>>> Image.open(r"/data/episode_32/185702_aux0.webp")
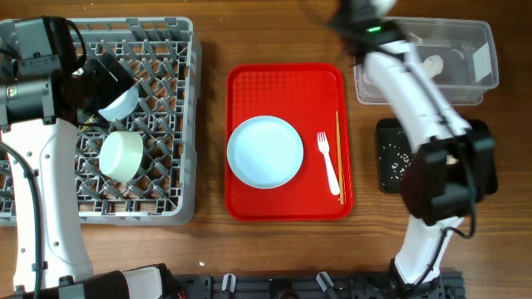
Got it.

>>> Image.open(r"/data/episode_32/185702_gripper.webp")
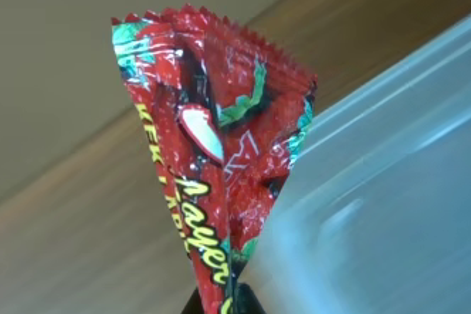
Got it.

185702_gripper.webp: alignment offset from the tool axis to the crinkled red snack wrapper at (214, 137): left by 0 cm and up by 4 cm
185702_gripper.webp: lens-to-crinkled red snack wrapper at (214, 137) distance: 7 cm
